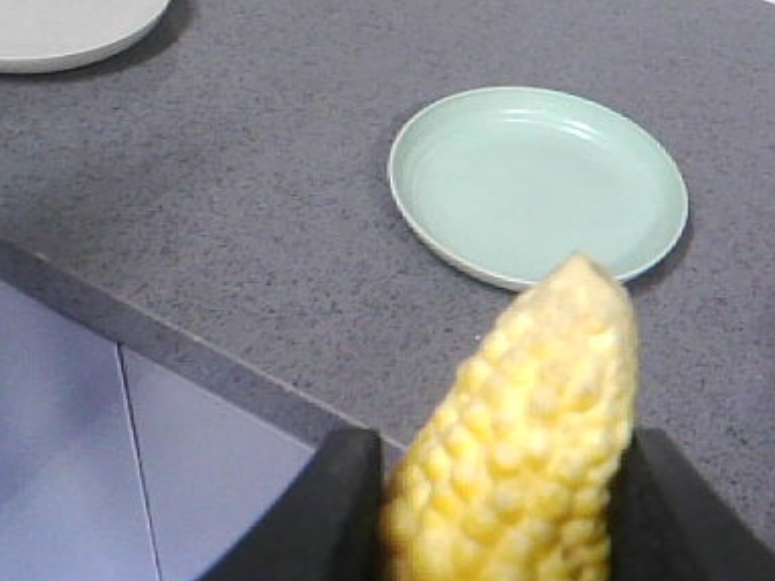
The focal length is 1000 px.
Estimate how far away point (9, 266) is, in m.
0.608
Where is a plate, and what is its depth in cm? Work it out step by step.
Position in the image: (512, 179)
Edge pixels: (393, 188), (684, 188)
Span in the image = 684 - 393 = 291 px
Real span ≈ 19.6 cm
Distance from the camera = focal length * real span / span in the image = 1000 * 19.6 / 291 = 67.4 cm
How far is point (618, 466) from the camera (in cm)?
10.8
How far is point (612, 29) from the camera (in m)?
0.851
